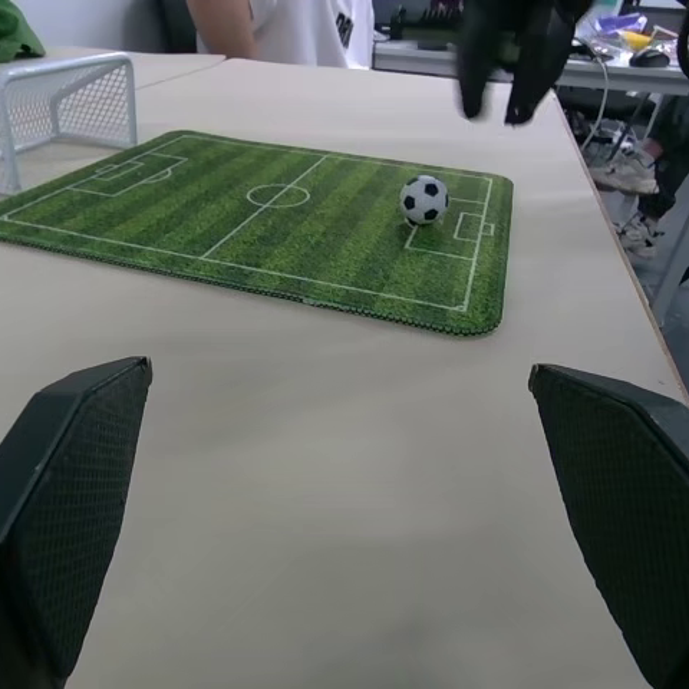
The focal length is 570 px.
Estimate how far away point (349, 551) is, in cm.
11.8
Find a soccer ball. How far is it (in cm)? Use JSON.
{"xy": [425, 198], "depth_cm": 25.5}
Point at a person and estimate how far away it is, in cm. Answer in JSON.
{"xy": [276, 29], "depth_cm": 101.7}
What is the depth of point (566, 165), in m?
0.369
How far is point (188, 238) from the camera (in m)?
0.244
